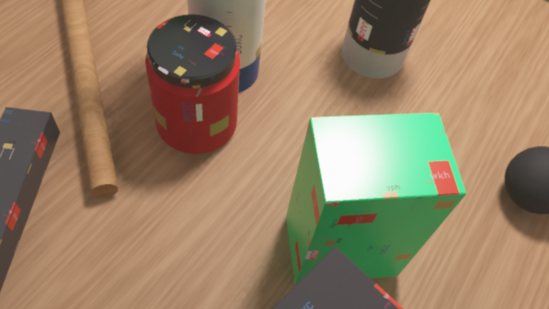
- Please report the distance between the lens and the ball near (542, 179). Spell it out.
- Forty-eight centimetres
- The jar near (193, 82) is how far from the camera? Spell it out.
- Forty-four centimetres
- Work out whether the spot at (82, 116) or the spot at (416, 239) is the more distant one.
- The spot at (82, 116)
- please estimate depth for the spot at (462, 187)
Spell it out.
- Thirty-five centimetres
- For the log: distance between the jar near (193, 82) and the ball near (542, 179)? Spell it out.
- Thirty-three centimetres
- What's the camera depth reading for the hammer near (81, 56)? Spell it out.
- Fifty-six centimetres
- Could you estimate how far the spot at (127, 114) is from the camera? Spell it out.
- Fifty-five centimetres
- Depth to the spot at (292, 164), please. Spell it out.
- Fifty-four centimetres
